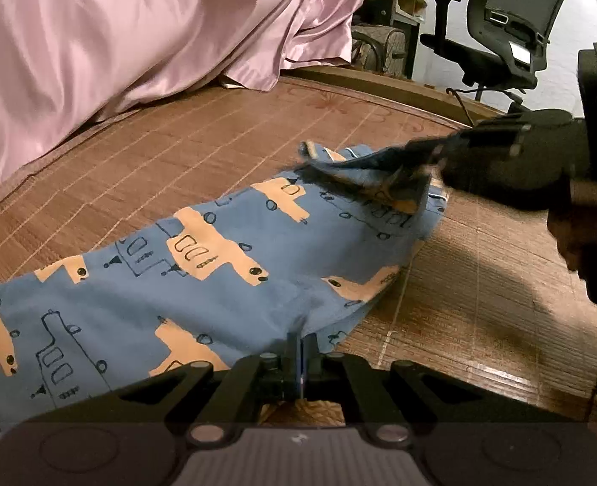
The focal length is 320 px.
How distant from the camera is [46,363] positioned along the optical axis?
136 millimetres

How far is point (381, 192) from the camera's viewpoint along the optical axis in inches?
10.53

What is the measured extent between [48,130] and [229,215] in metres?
0.346

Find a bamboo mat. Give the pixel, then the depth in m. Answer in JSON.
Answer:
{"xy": [136, 161], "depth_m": 0.319}

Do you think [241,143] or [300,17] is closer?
[241,143]

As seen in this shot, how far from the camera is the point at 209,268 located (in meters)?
0.204

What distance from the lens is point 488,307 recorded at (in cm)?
20.0

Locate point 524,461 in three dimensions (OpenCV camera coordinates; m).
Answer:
(0.042, 0.039, 0.035)

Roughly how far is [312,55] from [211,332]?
2.031 ft

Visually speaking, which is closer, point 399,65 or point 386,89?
point 386,89

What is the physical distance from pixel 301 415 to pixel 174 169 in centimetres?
27.0

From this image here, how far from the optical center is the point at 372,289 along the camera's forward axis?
0.198m

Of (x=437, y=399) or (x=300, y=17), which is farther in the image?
(x=300, y=17)

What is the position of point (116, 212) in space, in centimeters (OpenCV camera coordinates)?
(-16.7, -3.1, 25.3)

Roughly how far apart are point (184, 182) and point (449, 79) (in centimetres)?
186.9

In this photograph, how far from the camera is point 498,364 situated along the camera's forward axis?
0.535 ft

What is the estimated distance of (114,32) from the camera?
12.35 inches

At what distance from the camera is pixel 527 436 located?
42 mm
